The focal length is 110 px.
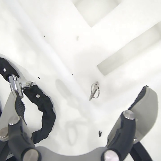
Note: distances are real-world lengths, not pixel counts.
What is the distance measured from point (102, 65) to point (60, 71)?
0.09 m

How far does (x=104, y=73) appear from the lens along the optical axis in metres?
0.19

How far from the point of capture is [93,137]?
230 millimetres

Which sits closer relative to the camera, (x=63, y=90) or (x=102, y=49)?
(x=102, y=49)

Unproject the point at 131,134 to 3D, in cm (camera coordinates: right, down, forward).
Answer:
(3.4, 3.7, 7.0)

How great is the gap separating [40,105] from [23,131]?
0.477 feet

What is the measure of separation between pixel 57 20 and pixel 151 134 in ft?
0.87

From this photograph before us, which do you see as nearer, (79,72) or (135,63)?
(135,63)

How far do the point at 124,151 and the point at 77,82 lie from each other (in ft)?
0.50

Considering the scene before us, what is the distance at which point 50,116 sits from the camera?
219mm

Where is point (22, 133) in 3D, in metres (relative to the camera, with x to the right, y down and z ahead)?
(-0.043, 0.039, 0.073)

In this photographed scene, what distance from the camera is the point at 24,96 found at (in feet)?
0.78

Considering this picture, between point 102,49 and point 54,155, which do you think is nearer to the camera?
point 54,155

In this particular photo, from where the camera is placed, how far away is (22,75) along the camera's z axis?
0.23 m

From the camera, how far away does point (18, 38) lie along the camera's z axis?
0.679 feet

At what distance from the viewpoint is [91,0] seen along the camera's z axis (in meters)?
0.14

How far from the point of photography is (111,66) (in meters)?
0.16

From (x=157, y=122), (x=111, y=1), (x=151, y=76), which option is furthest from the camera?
(x=157, y=122)

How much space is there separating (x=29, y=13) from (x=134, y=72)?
20.9 cm

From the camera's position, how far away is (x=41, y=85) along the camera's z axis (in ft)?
0.73

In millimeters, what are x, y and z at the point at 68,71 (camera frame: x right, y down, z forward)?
(-25, -16, 206)

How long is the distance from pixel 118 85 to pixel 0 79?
0.26 meters

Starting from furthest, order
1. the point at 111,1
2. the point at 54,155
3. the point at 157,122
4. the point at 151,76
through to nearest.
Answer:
1. the point at 157,122
2. the point at 151,76
3. the point at 111,1
4. the point at 54,155
